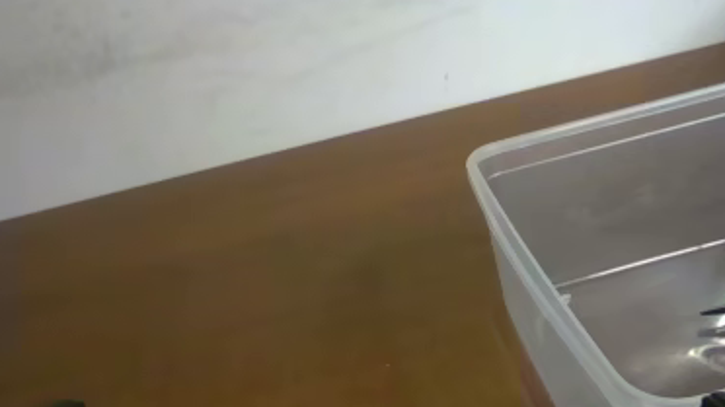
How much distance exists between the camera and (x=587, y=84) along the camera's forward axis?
607 millimetres

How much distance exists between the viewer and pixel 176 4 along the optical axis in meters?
0.557

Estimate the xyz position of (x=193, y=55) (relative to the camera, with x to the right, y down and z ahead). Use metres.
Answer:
(-0.151, -0.133, 0.579)

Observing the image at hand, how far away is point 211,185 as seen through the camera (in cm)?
59.3

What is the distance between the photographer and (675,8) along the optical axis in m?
0.614

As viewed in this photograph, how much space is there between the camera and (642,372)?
30.2 cm

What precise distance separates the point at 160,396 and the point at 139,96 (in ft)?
1.040

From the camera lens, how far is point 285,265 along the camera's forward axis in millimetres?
454

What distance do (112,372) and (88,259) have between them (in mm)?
159

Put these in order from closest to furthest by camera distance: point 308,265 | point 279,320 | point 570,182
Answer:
point 570,182 → point 279,320 → point 308,265

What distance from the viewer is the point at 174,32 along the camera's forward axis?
0.567m

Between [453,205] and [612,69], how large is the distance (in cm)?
27.7

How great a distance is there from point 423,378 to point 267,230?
213 millimetres

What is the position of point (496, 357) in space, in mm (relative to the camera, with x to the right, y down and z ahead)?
(71, 82, 335)

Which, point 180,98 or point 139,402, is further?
point 180,98

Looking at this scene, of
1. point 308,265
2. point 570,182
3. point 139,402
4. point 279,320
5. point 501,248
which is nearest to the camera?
point 501,248

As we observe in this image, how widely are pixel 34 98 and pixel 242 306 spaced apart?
0.310 metres

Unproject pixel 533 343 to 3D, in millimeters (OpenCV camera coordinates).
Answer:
(82, 68, 301)

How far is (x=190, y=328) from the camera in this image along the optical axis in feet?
1.365

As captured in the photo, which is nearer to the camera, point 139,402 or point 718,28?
point 139,402

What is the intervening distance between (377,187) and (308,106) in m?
0.136

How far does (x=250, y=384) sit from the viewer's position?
1.178 ft

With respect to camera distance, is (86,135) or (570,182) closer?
(570,182)
